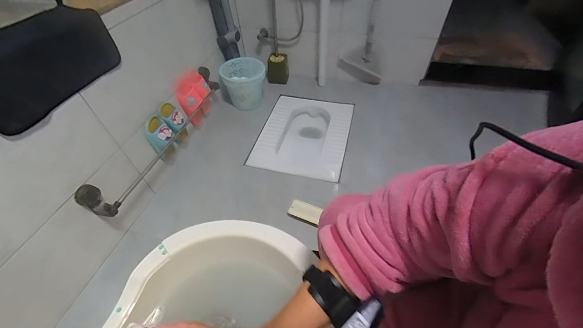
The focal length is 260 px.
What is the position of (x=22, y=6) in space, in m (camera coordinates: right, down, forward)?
(-0.860, -0.503, 0.824)

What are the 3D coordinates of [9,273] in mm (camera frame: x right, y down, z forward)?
(-666, 258, 609)

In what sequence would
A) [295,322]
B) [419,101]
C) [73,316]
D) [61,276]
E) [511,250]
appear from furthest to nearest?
[419,101] → [73,316] → [61,276] → [295,322] → [511,250]

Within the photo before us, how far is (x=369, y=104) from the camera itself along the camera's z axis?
1537mm

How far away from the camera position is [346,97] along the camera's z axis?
1553 mm

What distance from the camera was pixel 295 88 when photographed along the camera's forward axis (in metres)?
1.592

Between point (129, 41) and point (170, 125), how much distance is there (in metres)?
0.423

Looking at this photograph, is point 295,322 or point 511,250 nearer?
point 511,250

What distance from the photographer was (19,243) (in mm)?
617

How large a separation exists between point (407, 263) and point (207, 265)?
0.599 metres

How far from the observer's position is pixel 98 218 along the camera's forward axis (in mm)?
813

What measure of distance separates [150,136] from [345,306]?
0.914 metres

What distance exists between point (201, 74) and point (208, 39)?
0.203 meters

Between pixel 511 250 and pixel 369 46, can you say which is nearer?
pixel 511 250

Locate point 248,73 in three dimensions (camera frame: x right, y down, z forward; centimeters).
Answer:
(-23.9, -50.0, 142.1)

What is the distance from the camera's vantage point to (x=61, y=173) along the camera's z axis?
2.291 ft

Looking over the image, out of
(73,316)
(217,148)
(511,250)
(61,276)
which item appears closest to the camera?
(511,250)

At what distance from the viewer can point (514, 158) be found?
20.8 centimetres

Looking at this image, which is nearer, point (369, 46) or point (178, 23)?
point (178, 23)

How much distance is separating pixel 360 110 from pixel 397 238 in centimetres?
133.5

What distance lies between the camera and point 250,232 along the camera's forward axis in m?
0.702

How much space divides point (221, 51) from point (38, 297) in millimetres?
1191

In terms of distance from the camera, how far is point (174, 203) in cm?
100.5
